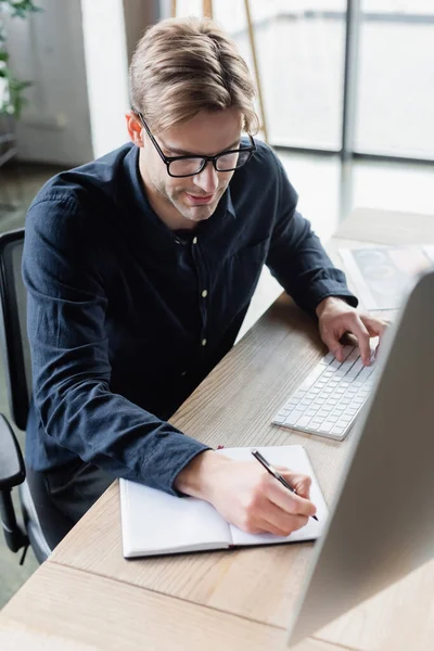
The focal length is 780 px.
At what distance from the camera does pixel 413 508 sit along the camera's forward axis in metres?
0.58

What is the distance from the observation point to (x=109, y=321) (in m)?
1.38

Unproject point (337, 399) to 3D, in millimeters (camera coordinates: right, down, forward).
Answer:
(198, 122, 1281)

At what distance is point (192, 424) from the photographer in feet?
3.94

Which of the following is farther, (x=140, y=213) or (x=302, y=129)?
(x=302, y=129)

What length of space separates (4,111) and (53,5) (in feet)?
2.09

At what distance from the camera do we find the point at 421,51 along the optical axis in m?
5.20

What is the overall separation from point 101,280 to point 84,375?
0.19m

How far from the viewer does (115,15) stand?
13.6ft

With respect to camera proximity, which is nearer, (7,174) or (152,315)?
(152,315)

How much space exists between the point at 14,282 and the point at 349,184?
127 inches

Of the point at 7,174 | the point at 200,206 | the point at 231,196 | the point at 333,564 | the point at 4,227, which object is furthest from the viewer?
the point at 7,174

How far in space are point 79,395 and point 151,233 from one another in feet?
1.11

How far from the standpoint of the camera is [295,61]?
4.95 m

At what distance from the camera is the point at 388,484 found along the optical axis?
53 centimetres

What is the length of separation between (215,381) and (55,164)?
12.1 feet

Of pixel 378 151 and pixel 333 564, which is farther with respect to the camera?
pixel 378 151

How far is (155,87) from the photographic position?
123cm

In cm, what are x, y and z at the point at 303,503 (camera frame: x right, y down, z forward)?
(11, 22, 97)

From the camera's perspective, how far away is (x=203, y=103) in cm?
119

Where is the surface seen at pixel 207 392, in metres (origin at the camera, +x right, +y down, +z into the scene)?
(-0.02, 0.11, 1.29)

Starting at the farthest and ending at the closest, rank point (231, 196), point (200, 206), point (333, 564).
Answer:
1. point (231, 196)
2. point (200, 206)
3. point (333, 564)

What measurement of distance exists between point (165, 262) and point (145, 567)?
1.97ft
